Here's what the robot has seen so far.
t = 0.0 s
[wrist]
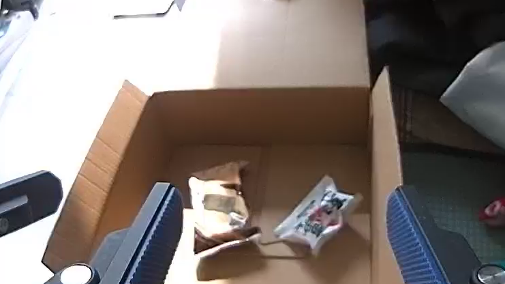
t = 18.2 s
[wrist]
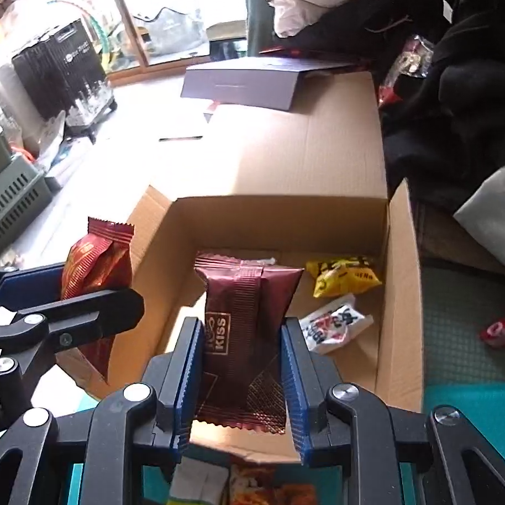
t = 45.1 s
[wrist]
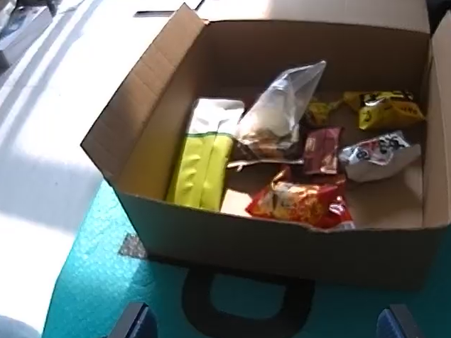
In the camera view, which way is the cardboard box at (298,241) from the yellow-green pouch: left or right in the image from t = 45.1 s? right
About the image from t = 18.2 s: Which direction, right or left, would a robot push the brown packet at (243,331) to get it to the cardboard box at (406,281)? right
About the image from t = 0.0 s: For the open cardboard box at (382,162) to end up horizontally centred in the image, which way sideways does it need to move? left
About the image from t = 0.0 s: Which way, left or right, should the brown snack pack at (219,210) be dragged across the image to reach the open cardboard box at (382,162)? right
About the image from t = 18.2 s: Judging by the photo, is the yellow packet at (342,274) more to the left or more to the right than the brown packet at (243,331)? right
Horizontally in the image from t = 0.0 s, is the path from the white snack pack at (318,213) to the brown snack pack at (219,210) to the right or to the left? left
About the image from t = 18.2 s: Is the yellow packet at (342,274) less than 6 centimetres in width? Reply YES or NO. YES
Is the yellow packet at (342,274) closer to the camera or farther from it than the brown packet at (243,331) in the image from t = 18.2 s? farther
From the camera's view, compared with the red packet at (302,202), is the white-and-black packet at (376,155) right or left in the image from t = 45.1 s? right
